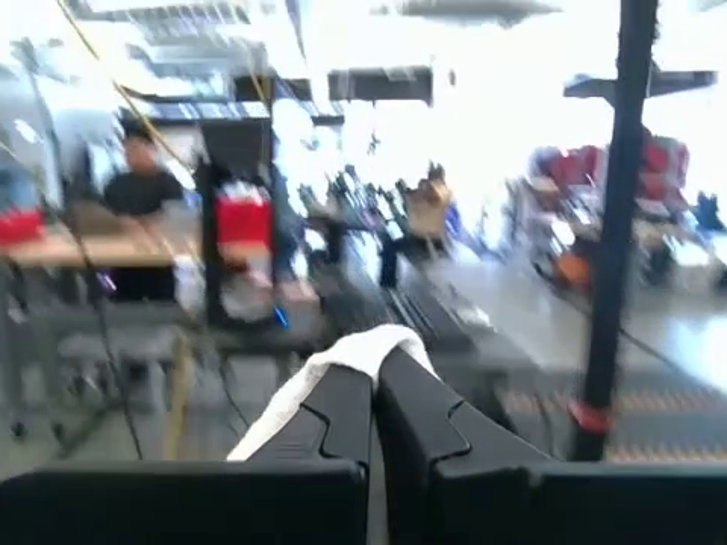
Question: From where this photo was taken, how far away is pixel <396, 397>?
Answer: Roughly 7.7 centimetres

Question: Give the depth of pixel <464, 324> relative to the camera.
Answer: Roughly 138.4 centimetres

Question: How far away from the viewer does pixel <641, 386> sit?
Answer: Roughly 302.9 centimetres

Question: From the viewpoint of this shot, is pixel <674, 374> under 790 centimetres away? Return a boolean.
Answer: True

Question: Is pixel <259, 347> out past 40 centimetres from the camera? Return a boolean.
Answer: True

